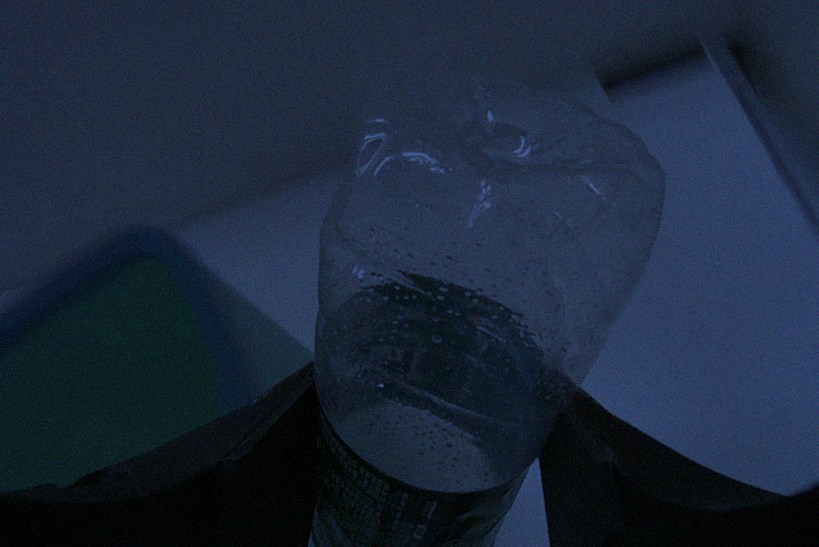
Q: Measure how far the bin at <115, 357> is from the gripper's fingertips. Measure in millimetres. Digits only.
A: 311
